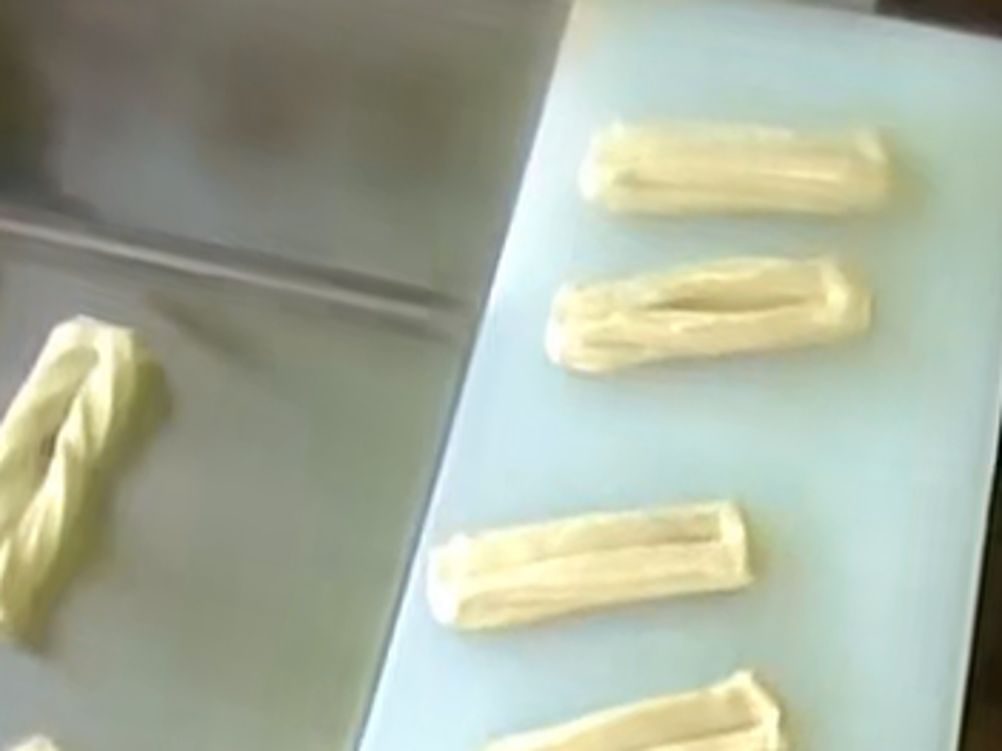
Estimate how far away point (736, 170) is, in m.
0.690
